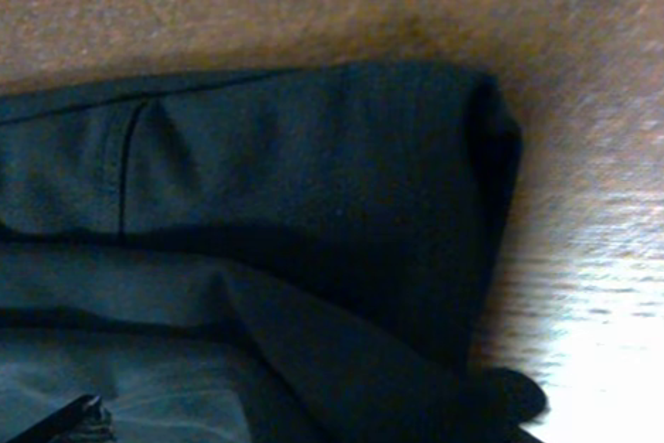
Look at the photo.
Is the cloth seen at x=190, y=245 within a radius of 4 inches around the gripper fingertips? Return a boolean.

True

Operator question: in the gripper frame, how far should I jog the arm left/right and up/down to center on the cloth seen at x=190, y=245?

0.7 inches to the left; 1.2 inches up

